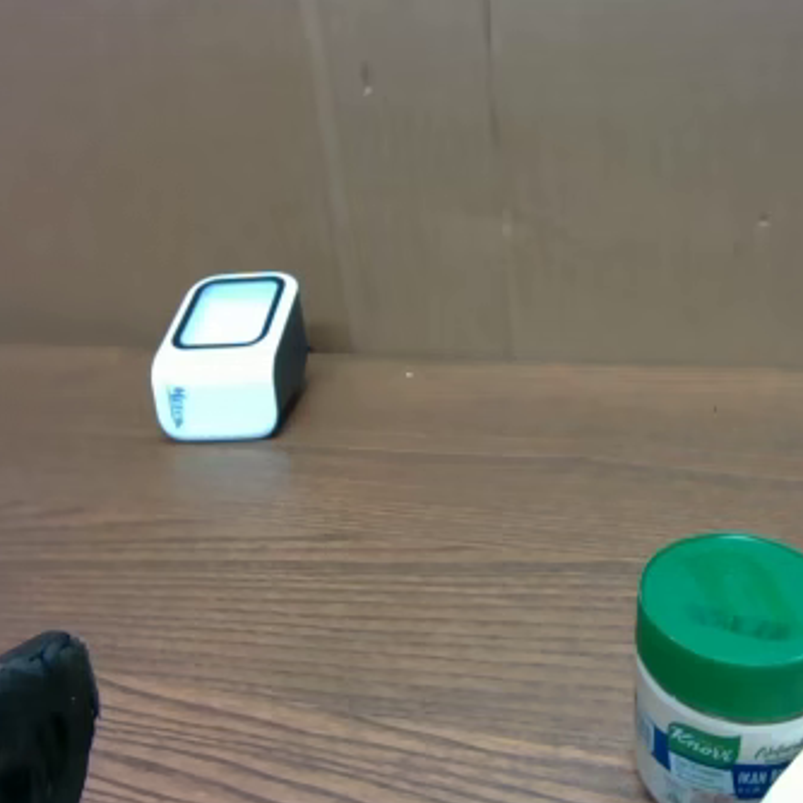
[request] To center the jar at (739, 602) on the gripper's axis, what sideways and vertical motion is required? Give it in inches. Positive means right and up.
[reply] +3.0, -3.7
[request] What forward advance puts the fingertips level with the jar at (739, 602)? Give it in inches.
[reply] 5.0
